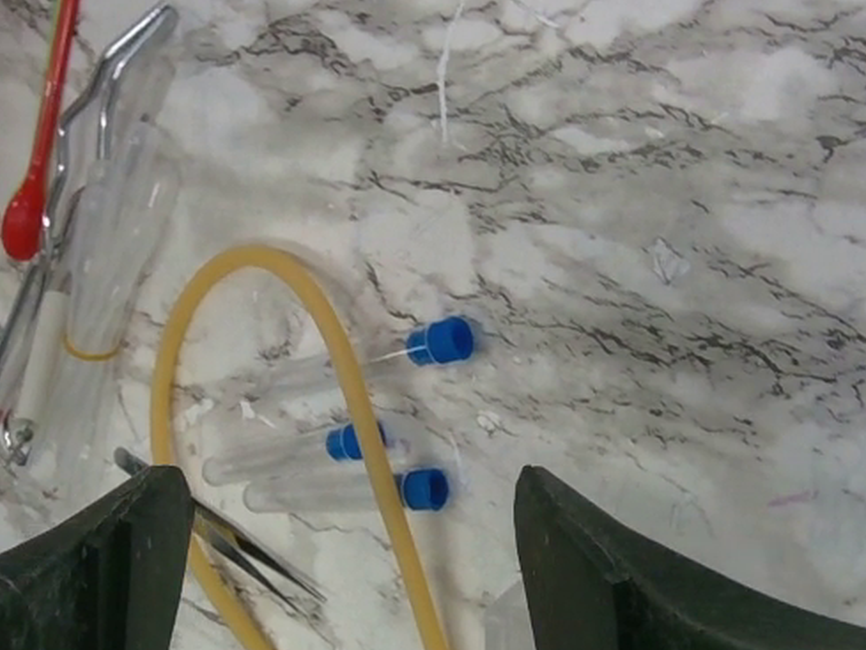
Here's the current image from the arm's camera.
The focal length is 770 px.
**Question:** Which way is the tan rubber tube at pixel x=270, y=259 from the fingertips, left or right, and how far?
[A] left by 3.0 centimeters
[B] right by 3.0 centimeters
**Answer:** A

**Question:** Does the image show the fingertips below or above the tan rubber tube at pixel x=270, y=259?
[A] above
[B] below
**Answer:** B

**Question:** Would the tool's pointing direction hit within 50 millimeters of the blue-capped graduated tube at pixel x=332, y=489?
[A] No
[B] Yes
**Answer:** A

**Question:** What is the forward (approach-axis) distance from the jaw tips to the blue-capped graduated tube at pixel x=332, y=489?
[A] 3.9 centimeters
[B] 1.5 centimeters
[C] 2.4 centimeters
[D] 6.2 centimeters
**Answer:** D

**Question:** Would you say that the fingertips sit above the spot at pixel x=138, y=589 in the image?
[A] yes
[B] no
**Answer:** A

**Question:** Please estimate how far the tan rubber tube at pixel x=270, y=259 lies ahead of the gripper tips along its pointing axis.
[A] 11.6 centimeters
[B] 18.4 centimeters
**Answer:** A

